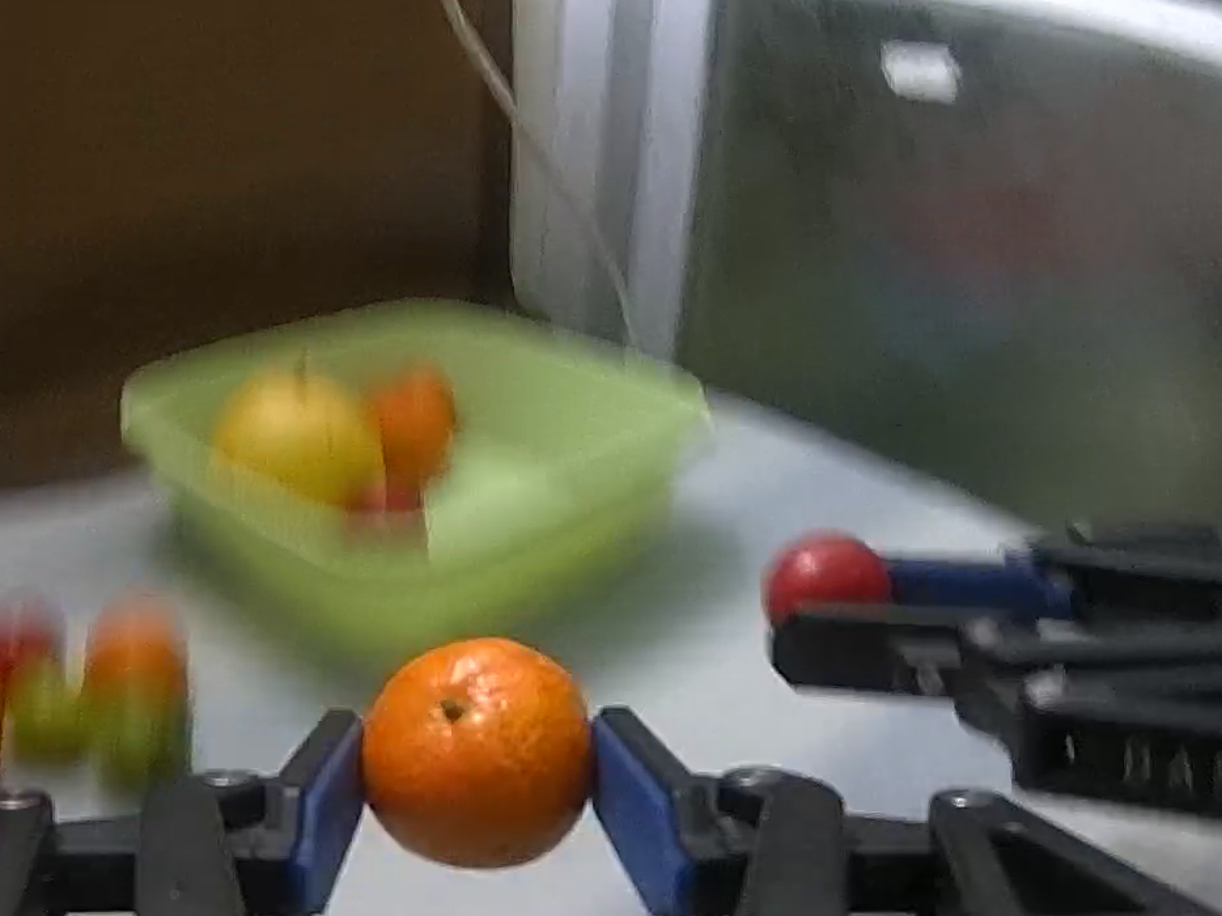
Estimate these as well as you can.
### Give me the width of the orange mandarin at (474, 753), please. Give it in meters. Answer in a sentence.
From the image, the width of the orange mandarin at (474, 753) is estimated at 0.032m.

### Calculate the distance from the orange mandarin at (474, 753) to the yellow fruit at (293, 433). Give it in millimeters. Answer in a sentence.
A string stretched from the orange mandarin at (474, 753) to the yellow fruit at (293, 433) would measure 220mm.

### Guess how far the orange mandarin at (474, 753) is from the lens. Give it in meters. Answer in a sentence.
Measured from the camera, the orange mandarin at (474, 753) is 0.124m away.

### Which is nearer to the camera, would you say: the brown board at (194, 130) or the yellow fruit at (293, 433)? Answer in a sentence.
The brown board at (194, 130) and the yellow fruit at (293, 433) differ in depth, and the closer of them is the yellow fruit.

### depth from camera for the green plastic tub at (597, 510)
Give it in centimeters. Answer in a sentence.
The green plastic tub at (597, 510) appears at a camera distance of 31.5cm.

